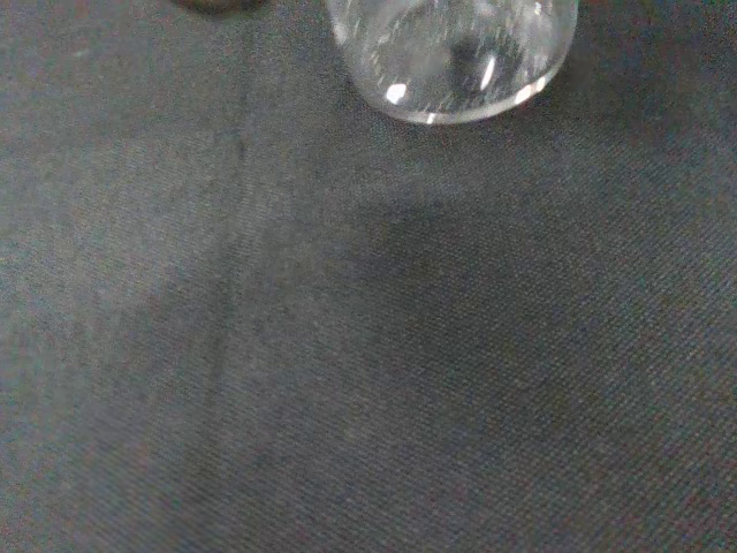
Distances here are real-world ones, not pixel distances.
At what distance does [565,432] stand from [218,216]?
0.082 metres

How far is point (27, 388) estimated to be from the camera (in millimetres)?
127

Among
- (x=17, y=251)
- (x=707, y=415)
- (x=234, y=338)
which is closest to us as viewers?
(x=707, y=415)

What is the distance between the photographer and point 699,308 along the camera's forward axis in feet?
0.361

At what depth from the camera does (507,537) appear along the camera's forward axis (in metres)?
0.095

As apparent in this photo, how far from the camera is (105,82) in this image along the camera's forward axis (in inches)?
7.37

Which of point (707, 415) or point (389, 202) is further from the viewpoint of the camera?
point (389, 202)

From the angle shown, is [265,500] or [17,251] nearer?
[265,500]

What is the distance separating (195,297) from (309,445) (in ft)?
0.132

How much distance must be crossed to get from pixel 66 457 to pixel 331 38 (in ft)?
0.382

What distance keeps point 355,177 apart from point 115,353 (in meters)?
0.057

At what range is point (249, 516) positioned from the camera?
0.340 ft

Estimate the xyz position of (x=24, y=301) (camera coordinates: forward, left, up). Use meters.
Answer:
(0.142, 0.069, -0.005)

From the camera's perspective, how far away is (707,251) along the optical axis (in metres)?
0.116

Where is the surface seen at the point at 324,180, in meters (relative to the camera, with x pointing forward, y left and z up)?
(0.146, 0.010, 0.020)

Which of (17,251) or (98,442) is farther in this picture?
(17,251)

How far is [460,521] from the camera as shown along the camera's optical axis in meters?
0.097

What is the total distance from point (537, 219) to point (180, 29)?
12.2cm

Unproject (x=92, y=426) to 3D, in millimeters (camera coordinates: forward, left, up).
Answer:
(119, 47, -25)

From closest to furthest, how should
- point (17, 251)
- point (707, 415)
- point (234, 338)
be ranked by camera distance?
1. point (707, 415)
2. point (234, 338)
3. point (17, 251)

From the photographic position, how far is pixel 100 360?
0.420 feet

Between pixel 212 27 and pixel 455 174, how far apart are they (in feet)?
0.309

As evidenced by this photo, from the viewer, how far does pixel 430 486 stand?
10.1 cm
